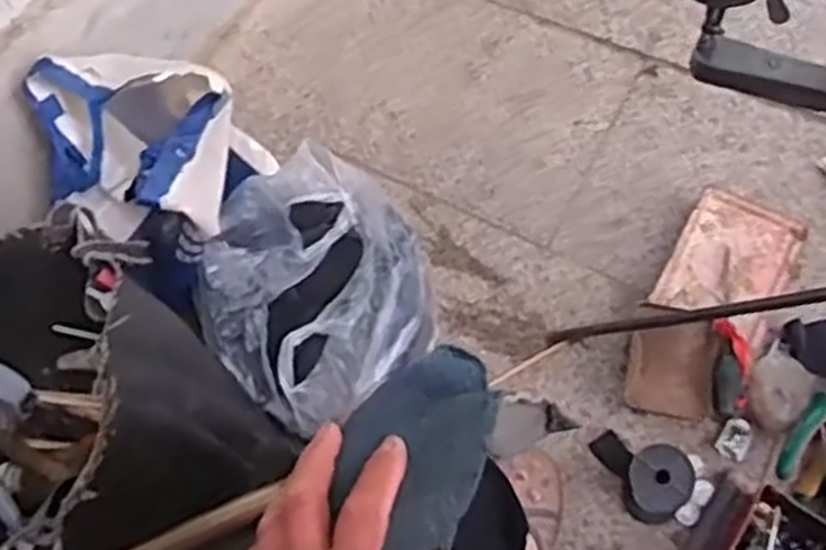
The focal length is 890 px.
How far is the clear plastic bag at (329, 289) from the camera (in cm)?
88.8
